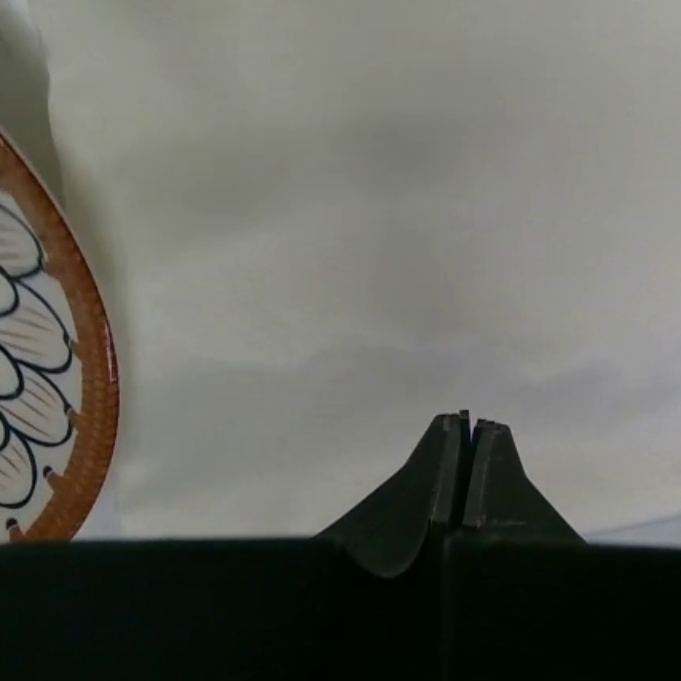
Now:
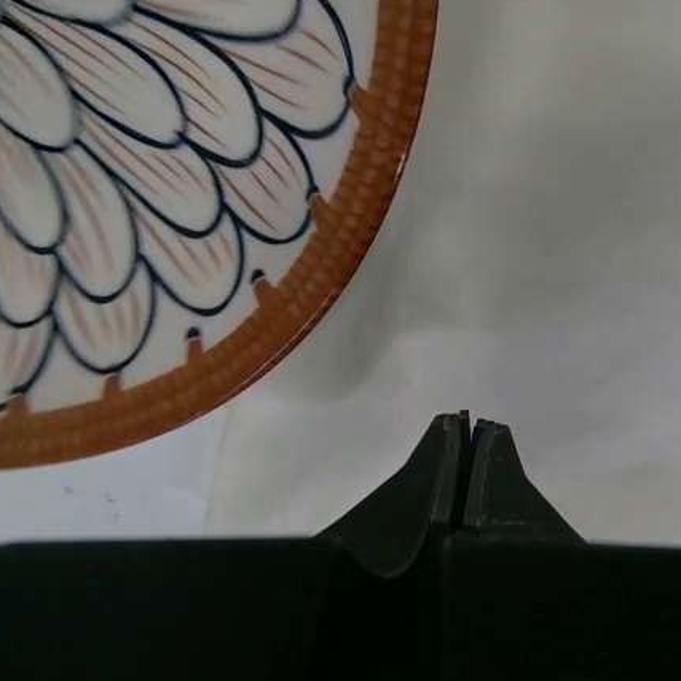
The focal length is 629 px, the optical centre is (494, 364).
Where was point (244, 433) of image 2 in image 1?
hidden
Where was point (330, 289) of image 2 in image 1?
[99, 470]
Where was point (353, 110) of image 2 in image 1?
[74, 355]
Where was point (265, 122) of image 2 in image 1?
[20, 366]
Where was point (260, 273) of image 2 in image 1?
[49, 468]
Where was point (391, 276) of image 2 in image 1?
[164, 430]
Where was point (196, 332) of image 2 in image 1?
[14, 521]
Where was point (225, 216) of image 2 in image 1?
[11, 434]
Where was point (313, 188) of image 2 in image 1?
[67, 405]
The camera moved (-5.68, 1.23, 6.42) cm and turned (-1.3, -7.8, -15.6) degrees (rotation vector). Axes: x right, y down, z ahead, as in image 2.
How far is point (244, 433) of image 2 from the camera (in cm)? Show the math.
In image 1: hidden, so can't triangulate
Depth by eye ≈ 18.3 cm
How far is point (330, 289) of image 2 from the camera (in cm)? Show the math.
In image 1: (99, 470)
Lens distortion: small
Corrected for the turn = (99, 470) rotated by (1.3, 7.8, 15.6) degrees = (199, 358)
Disparity in x = 199 − 330 = -131 px
Pixels from centre = 199 − 494 = -295 px
Depth = (focal length × move right − pixels from centre × move ahead) ÷ disparity = (629 × (-5.68) − (-295) × 6.42) ÷ (-131) = (-3572.72 − (-1893.9)) ÷ (-131) = -1678.82 ÷ (-131) = 12.8 cm
